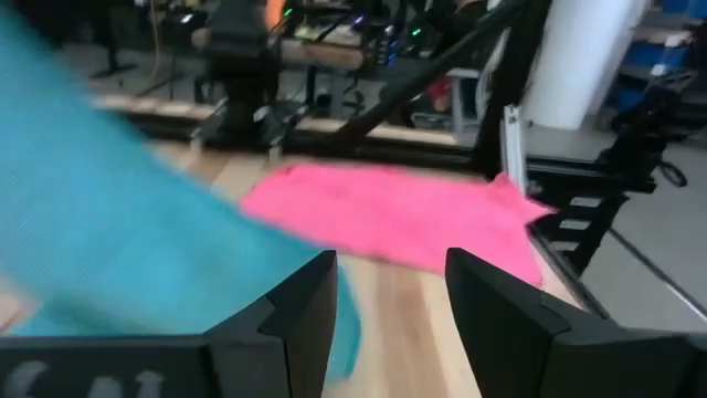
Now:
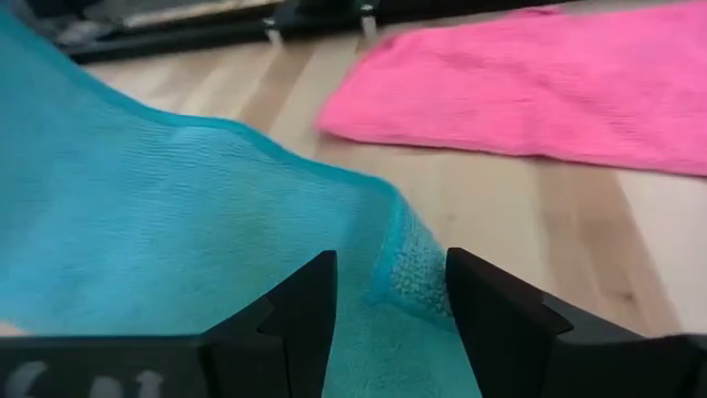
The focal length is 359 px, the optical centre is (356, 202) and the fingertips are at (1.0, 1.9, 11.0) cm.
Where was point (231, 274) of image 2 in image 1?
[201, 295]
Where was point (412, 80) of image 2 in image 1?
[303, 198]
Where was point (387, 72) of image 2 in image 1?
[286, 190]
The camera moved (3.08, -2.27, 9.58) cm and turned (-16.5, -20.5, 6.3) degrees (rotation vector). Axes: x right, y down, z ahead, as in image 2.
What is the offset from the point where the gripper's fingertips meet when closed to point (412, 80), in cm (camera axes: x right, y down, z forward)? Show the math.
In image 1: (303, 198)
Lens distortion: small
Corrected for the turn = (303, 198) rotated by (16.5, 20.5, -6.3) degrees = (428, 89)
Disparity in x = 428 - 412 = 16 px
Pixels from centre = 428 - 356 = 72 px
Depth = (focal length * move right - pixels from centre * move ahead) / disparity = (359 * 3.08 - 72 * 9.58) / 16 = (1105.72 - 689.76) / 16 = 415.96 / 16 = 26.0 cm
Right of the camera = (x - centre x) * depth / focal length = (412 - 356) * 26.0 / 359 = 4.1 cm
Down from the camera = (y - centre y) * depth / focal length = (80 - 202) * 26.0 / 359 = -8.8 cm
From the fingertips = (right, down, depth) - fingertips = (4.1, -8.8, 26.0) - (1.0, 1.9, 11.0) = (3.1, -10.7, 15.0) cm
Would the fingertips close on that exact spot? no
